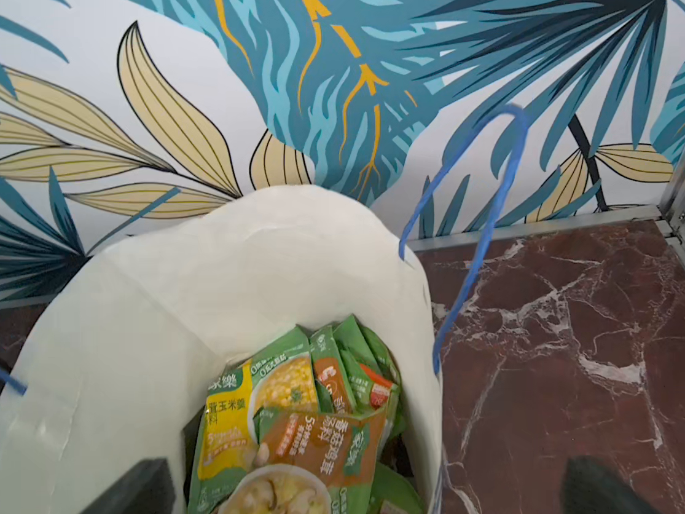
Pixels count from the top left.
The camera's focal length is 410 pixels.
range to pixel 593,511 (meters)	0.08
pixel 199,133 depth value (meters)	0.51
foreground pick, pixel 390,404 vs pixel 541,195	pixel 390,404
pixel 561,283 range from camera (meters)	0.52
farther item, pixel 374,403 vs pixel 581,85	pixel 581,85
